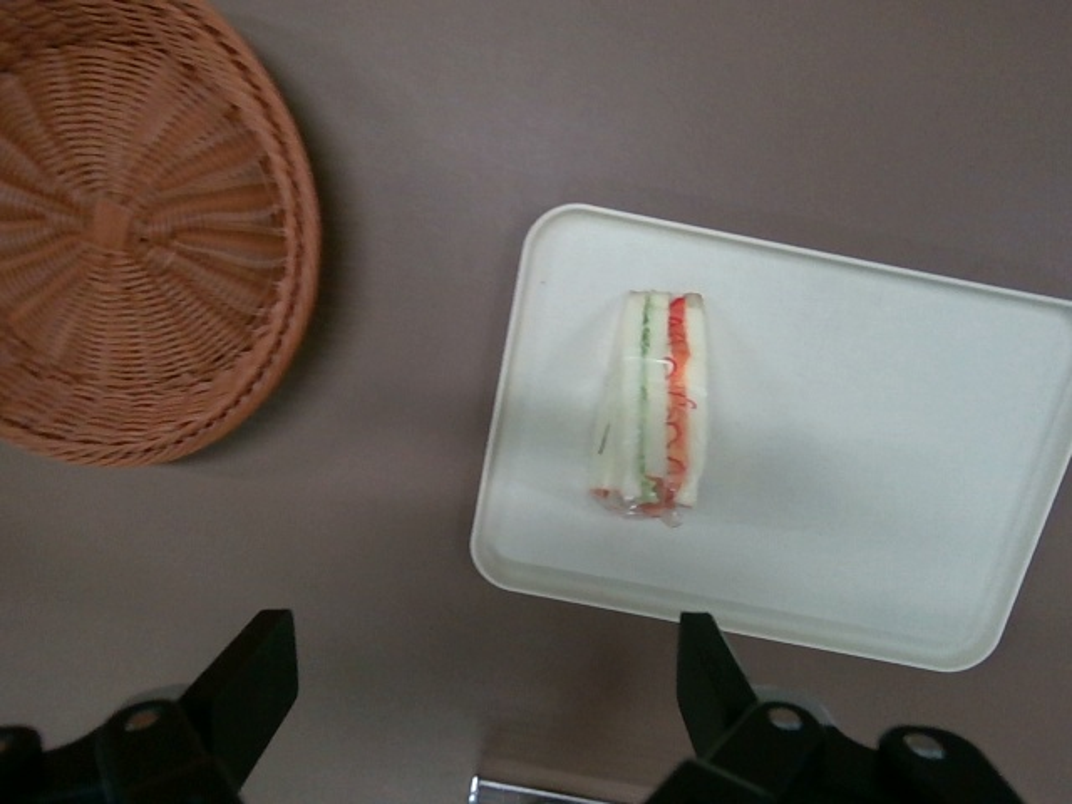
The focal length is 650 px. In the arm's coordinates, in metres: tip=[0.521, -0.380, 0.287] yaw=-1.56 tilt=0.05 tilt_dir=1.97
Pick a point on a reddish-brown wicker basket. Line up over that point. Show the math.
Reddish-brown wicker basket: pixel (161, 218)
Spot straight below the gripper: (539, 411)
Error right in the image: about -0.239 m
Error up in the image: about 0.128 m
Image right, in the arm's axes = (cos(yaw), sin(yaw)) = (cos(-1.56), sin(-1.56)) = (0.011, -1.000)
Image up, in the arm's axes = (-sin(yaw), cos(yaw)) = (1.000, 0.011)
Move = error right * image right + error up * image up = -0.239 * (0.011, -1.000) + 0.128 * (1.000, 0.011) = (0.125, 0.240) m
New position = tip + move = (0.521, -0.380) + (0.125, 0.240) = (0.646, -0.140) m
Length of the move = sqrt(0.125^2 + 0.240^2) = 0.271 m
Lined up before the move (within 0.02 m)? 0.271 >= 0.02, so no
